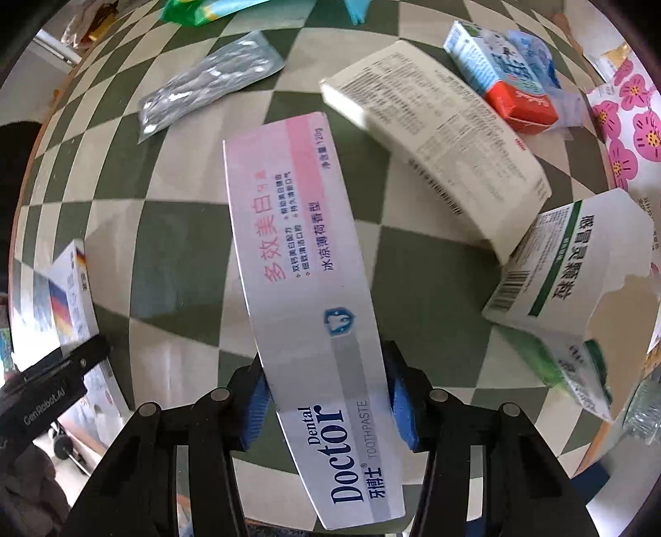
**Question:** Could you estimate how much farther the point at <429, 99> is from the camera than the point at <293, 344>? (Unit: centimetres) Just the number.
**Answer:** 3.4

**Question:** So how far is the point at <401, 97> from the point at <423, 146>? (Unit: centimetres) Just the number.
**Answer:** 4.0

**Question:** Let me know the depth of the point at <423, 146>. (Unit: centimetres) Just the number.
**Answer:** 13.4

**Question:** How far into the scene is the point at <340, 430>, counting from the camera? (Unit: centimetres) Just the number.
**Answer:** 9.8

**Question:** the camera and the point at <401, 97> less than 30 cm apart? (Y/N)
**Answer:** Y

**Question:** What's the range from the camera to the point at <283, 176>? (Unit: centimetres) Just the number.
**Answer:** 9.7

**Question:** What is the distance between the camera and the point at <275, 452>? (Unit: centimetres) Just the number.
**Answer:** 16.4

